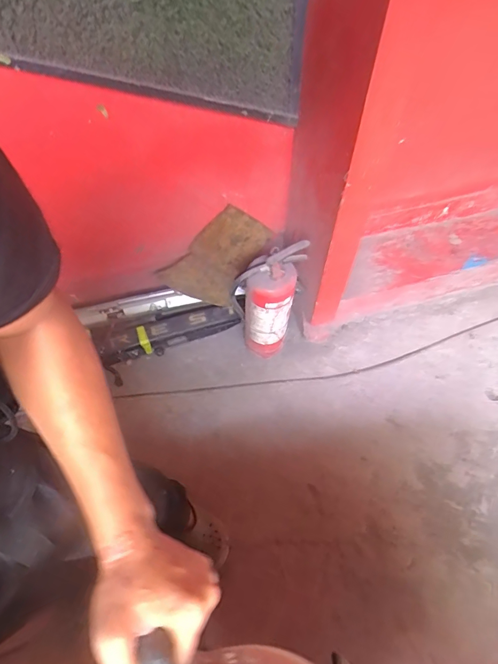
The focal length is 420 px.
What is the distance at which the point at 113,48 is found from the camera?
716mm

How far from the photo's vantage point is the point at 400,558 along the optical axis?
3.676 feet

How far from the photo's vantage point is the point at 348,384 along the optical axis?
4.422 feet

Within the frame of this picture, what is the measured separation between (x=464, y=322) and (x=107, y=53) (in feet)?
3.965

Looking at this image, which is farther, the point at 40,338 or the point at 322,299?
the point at 322,299

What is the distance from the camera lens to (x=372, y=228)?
1.373m

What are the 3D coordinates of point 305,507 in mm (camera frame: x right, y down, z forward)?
(162, 505, 1205)

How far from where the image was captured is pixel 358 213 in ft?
2.835

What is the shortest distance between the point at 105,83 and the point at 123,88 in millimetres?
35

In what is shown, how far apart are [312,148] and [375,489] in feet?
3.063

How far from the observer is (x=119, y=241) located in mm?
1208

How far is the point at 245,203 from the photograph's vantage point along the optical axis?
3.845 ft

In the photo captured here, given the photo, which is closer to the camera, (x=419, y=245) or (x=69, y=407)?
(x=69, y=407)

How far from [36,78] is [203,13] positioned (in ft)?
0.992

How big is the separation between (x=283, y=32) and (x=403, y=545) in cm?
122.5

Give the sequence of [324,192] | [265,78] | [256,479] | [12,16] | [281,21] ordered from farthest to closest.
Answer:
[256,479] → [324,192] → [265,78] → [281,21] → [12,16]

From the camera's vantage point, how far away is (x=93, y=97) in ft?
2.584

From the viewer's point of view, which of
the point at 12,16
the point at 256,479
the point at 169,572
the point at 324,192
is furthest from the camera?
the point at 256,479

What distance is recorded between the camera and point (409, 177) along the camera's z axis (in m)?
1.168

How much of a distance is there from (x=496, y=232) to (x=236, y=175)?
2.637 ft

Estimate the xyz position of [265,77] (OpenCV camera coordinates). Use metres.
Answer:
(0.032, -0.485, 0.797)

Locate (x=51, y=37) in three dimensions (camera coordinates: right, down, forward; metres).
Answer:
(-0.316, -0.470, 0.668)
